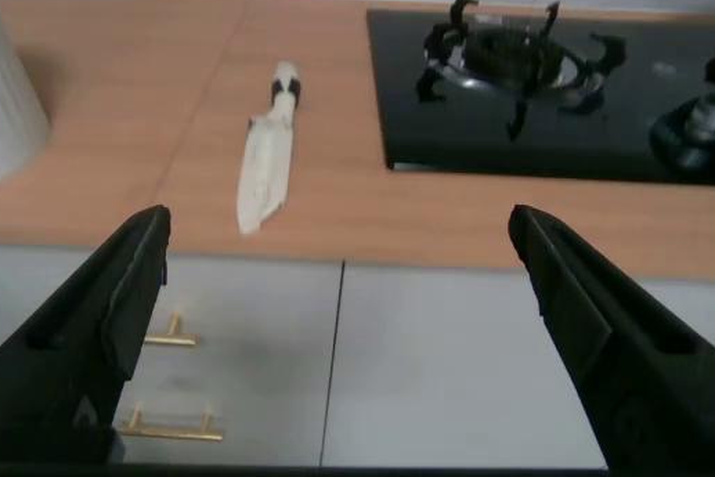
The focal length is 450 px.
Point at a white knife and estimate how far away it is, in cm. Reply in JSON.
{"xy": [266, 152], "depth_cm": 35.0}
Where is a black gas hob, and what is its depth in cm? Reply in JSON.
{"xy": [598, 130], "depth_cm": 41.7}
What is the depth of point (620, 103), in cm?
45.1
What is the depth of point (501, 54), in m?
0.499
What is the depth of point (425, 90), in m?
0.443
